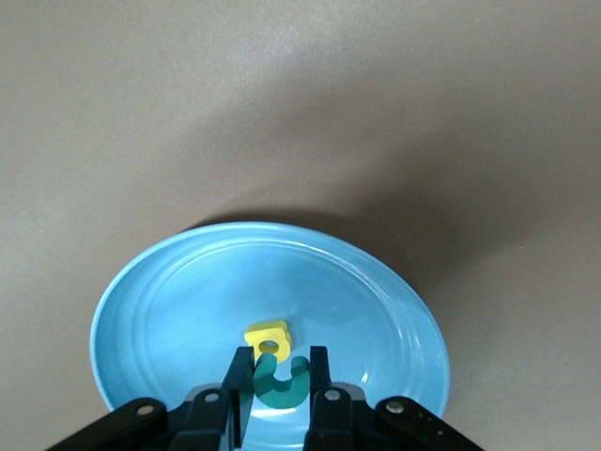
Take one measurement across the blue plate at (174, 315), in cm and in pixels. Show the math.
Physical span ~ 17.2 cm
Opposite edges: (95, 313), (433, 321)
Span in the image = sqrt((433 - 95)**2 + (321 - 313)**2) = 338 px
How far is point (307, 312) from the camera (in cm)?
20.2
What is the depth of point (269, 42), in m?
0.157
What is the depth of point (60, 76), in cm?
16.9
